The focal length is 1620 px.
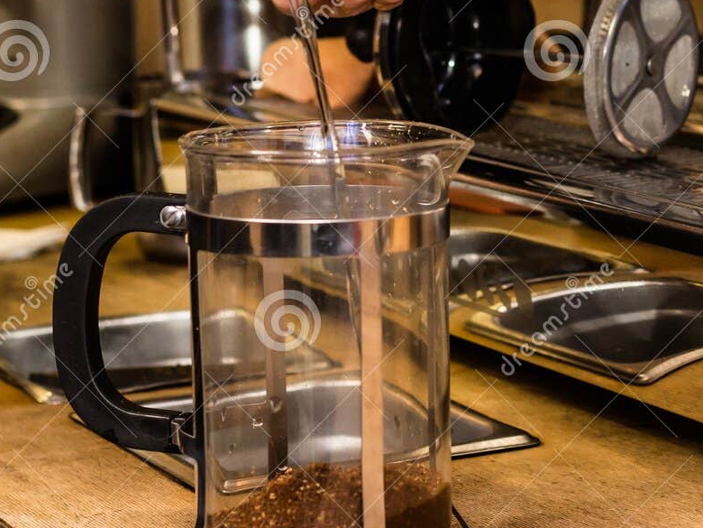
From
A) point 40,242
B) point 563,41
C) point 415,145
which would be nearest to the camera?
point 415,145

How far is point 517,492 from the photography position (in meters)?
0.80

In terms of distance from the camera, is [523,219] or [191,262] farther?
[523,219]

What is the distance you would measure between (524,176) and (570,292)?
0.08m

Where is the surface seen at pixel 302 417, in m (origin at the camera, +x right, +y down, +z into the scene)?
(-0.02, 0.06, 0.68)

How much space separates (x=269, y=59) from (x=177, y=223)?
21.7 inches

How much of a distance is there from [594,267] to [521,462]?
11 centimetres

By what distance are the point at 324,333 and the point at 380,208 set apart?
56mm

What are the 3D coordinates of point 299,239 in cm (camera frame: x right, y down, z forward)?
(-2, -1, 64)

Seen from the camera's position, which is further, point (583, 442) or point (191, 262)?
point (583, 442)

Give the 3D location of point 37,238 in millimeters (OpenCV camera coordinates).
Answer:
(-262, -21, 1364)

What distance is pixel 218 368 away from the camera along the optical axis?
0.69 meters

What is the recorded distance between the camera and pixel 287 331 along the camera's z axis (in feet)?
2.21

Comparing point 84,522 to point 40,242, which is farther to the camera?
point 40,242

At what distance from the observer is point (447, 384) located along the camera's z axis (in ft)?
2.31

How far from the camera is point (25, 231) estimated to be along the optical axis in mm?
1403

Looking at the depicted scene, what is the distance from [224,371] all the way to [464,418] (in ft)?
0.81

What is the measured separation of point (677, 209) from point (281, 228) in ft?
0.85

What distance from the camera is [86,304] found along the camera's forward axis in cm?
71

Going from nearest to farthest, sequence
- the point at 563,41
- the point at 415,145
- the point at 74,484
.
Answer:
the point at 415,145
the point at 74,484
the point at 563,41

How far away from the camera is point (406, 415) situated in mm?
681

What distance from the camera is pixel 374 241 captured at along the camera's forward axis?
0.65 m

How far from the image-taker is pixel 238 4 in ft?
4.28
